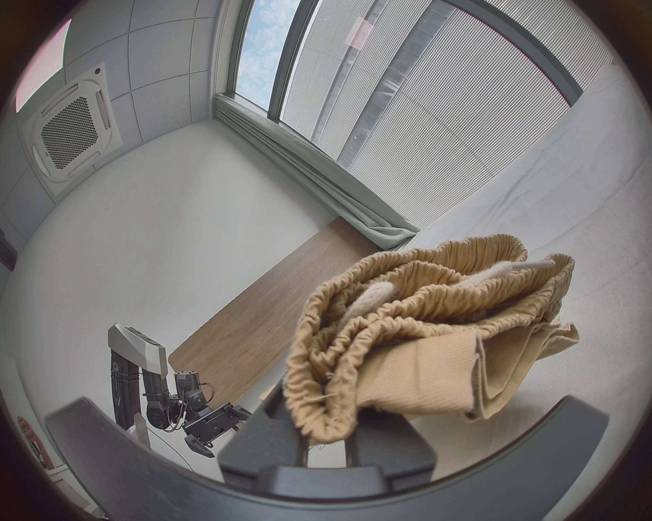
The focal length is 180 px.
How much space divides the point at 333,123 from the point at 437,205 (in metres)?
0.901

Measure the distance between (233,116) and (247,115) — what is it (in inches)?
10.01

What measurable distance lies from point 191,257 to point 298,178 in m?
0.971

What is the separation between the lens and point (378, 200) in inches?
43.37

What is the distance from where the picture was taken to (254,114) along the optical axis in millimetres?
1241

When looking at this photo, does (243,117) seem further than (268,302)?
Yes

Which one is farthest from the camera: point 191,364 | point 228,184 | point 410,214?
point 228,184

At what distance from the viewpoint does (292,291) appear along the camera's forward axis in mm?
993

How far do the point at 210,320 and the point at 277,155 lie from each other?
1.345 metres

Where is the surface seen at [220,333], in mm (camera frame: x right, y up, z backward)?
(-531, -371, -772)

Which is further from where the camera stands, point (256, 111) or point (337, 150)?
point (256, 111)

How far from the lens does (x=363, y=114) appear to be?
35.27 inches

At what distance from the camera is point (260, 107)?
1.394 meters

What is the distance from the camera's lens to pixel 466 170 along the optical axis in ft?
2.368

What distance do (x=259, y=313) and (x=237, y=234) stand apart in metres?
0.547

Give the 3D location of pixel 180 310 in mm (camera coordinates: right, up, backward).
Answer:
(-778, -267, -757)

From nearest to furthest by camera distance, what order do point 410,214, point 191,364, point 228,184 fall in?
point 191,364
point 410,214
point 228,184

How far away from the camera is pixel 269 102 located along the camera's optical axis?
121.4 centimetres

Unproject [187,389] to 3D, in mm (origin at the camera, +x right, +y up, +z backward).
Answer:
(-282, -265, -250)

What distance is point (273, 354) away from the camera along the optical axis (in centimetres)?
80.5

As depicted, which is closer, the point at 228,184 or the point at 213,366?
the point at 213,366

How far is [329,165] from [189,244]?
3.522 feet

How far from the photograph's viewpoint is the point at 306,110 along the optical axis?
1.103 m
